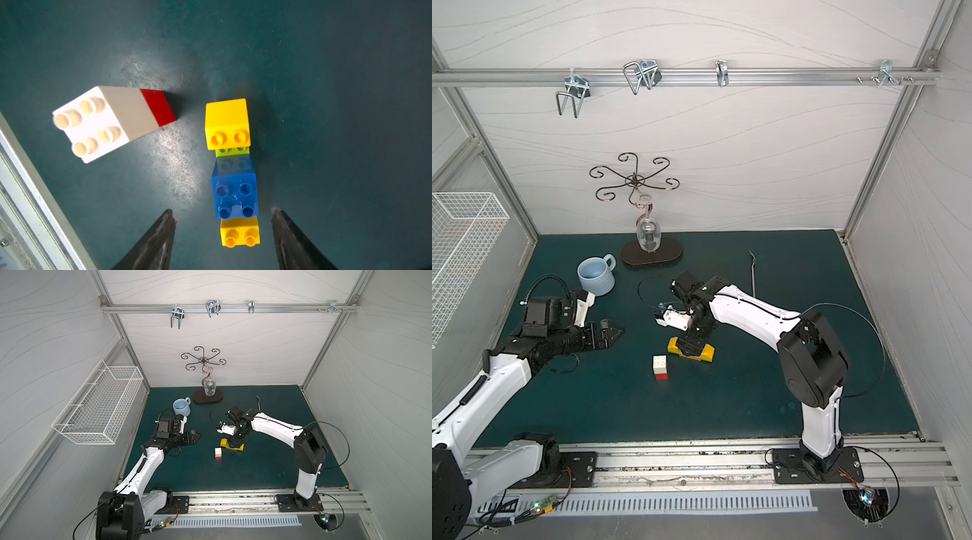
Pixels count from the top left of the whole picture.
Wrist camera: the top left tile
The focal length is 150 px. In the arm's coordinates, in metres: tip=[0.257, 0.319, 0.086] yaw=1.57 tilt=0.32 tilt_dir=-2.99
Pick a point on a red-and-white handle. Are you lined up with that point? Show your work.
Red-and-white handle: at (117, 116)
Going straight down, the gripper lands at: (225, 211)
Offset right in the image: about -0.060 m
Offset up in the image: about 0.060 m
Image right, in the arm's axes = (cos(yaw), sin(yaw)) = (cos(1.57), sin(1.57)) = (0.001, 1.000)
Image up, in the arm's axes = (-sin(yaw), cos(yaw)) = (-1.000, 0.001)
Move = offset right * image right + offset up * image up = -0.060 * (0.001, 1.000) + 0.060 * (-1.000, 0.001) = (-0.060, -0.060) m
New position = tip + move = (0.257, 0.319) + (-0.060, -0.060) = (0.197, 0.259) m
Distance to move = sqrt((-0.060)^2 + (-0.060)^2) = 0.085 m
Lined up (within 0.02 m)? 0.085 >= 0.02, so no
